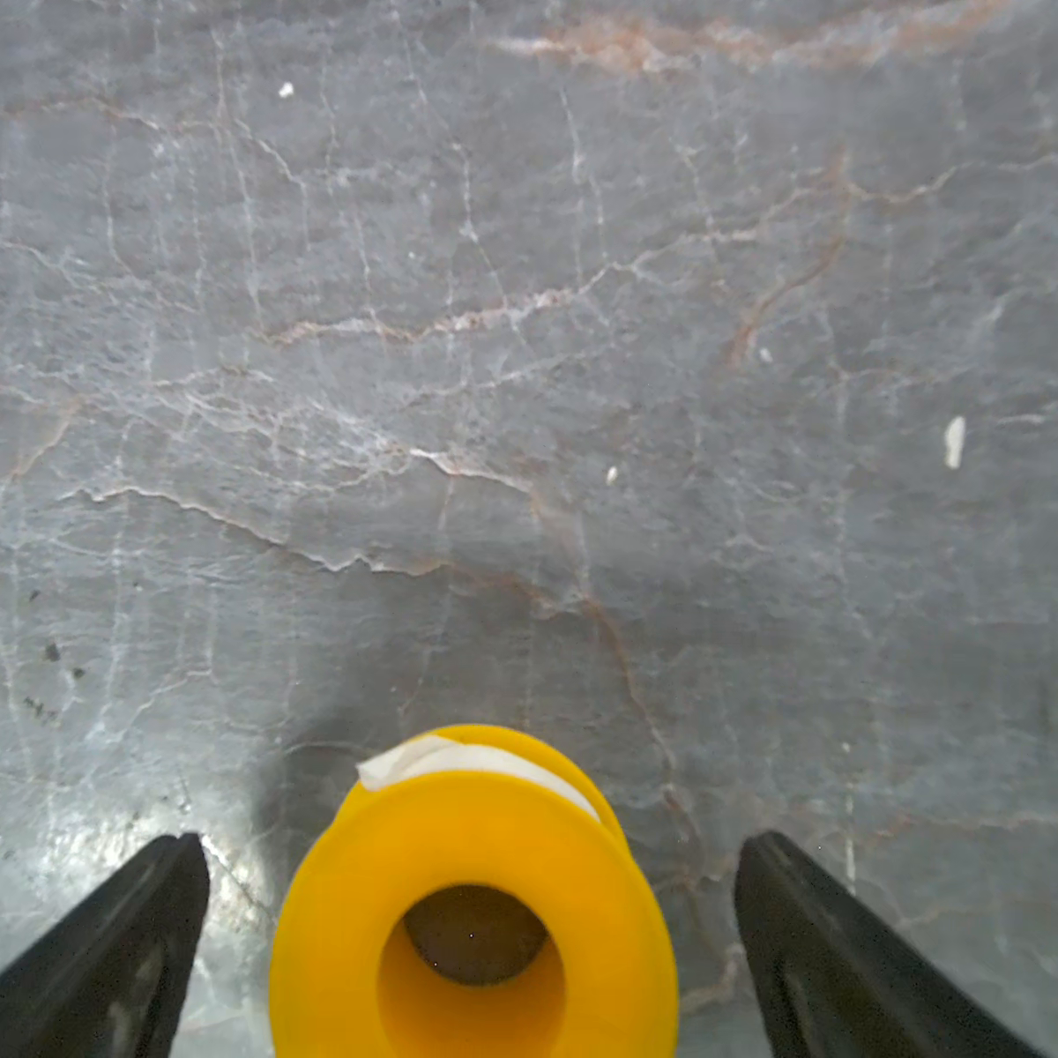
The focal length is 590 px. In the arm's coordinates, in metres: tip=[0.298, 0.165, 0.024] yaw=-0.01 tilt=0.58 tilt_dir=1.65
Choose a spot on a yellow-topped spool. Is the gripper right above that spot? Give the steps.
Yellow-topped spool: at (443, 831)
Where the gripper would land: (472, 864)
Offset right in the picture ~ -0.003 m
Offset up in the picture ~ 0.009 m
Picture right, in the arm's axes = (cos(yaw), sin(yaw)) = (cos(-0.01), sin(-0.01)) = (1.000, -0.010)
Picture up, in the arm's axes = (-sin(yaw), cos(yaw)) = (0.010, 1.000)
Move = offset right * picture right + offset up * picture up = -0.003 * (1.000, -0.010) + 0.009 * (0.010, 1.000) = (-0.003, 0.009) m
New position = tip + move = (0.298, 0.165) + (-0.003, 0.009) = (0.295, 0.174) m
Distance to move = sqrt((-0.003)**2 + 0.009**2) = 0.009 m
Lined up (within 0.02 m)? 0.009 < 0.02, so yes
